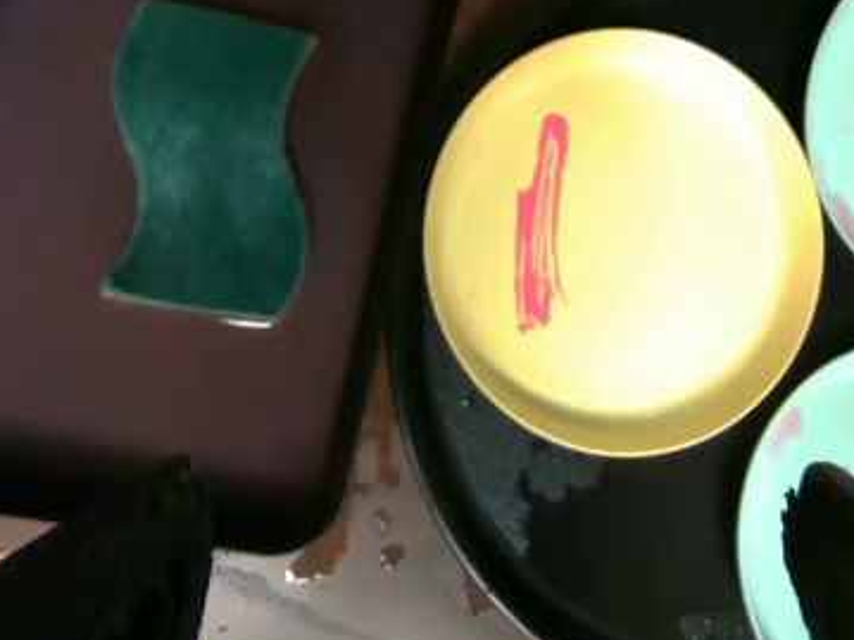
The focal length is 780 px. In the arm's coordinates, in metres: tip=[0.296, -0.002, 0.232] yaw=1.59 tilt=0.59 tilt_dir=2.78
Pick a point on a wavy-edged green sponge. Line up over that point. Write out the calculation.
Wavy-edged green sponge: pixel (212, 162)
Spot straight below the gripper: (360, 353)
Offset right in the picture ≈ -0.059 m
Offset up in the picture ≈ 0.074 m
Picture right, in the arm's axes = (cos(yaw), sin(yaw)) = (cos(1.59), sin(1.59)) = (-0.019, 1.000)
Picture up, in the arm's axes = (-sin(yaw), cos(yaw)) = (-1.000, -0.019)
Move = offset right * picture right + offset up * picture up = -0.059 * (-0.019, 1.000) + 0.074 * (-1.000, -0.019) = (-0.073, -0.060) m
Target = tip + move = (0.296, -0.002) + (-0.073, -0.060) = (0.223, -0.062) m
Distance to move = sqrt((-0.073)^2 + (-0.060)^2) = 0.094 m
Lined up before the move (within 0.02 m)? 0.094 >= 0.02, so no
